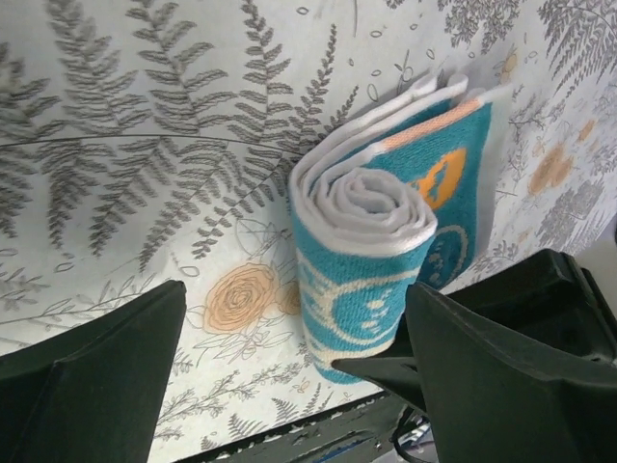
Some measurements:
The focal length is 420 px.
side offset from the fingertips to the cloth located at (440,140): 6.7cm right.
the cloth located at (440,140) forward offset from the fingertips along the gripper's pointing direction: 7.8cm.
